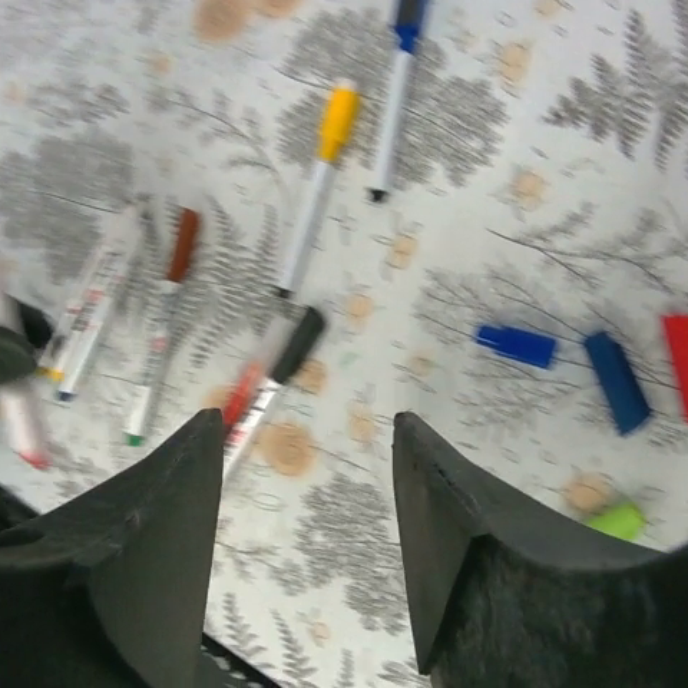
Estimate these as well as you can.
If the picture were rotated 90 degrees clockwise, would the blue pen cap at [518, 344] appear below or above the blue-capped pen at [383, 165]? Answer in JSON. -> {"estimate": "below"}
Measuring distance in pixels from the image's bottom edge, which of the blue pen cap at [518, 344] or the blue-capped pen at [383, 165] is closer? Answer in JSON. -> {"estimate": "the blue pen cap"}
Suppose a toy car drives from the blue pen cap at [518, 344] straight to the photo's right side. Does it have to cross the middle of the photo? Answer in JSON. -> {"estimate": "no"}
